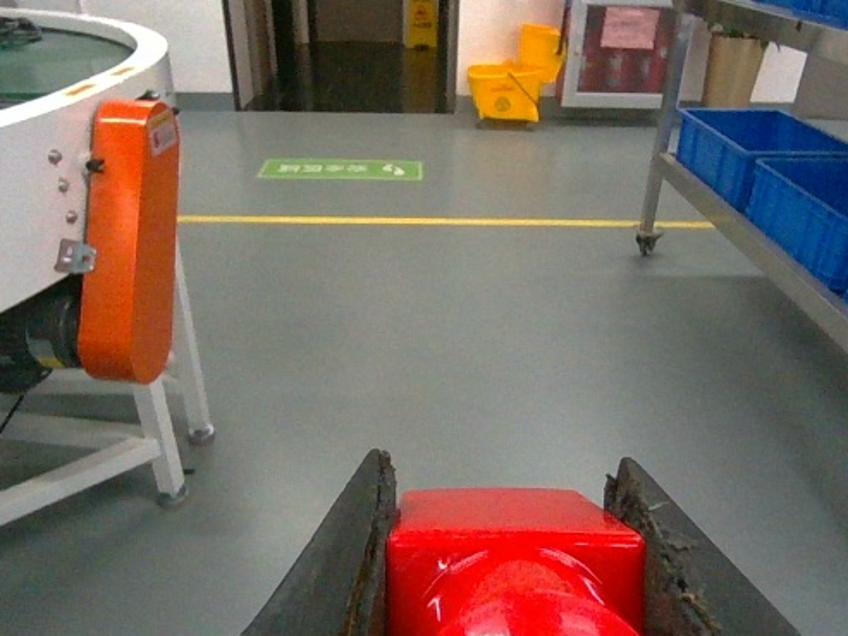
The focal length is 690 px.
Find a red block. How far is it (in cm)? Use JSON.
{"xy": [513, 583], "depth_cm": 7.5}
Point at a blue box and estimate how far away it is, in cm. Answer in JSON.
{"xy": [723, 141], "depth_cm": 198.2}
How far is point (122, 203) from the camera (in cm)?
104.6
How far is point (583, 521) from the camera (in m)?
0.086
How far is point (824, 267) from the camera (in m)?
1.539
